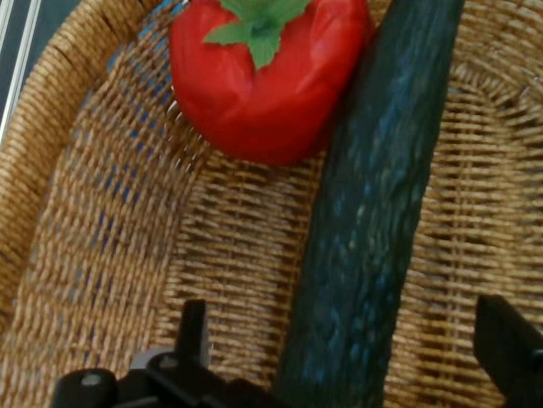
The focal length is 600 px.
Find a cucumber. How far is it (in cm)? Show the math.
Pixel: (357, 257)
Endpoints: (322, 179), (421, 200)
Size in the image = sqrt((421 - 322)^2 + (200 - 179)^2) = 101 px
True size ≈ 3.2 cm
Depth = focal length * true size / size in the image = 600 * 3.2 / 101 = 19.0 cm
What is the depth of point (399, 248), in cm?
19.0
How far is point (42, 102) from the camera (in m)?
0.208
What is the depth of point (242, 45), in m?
0.201
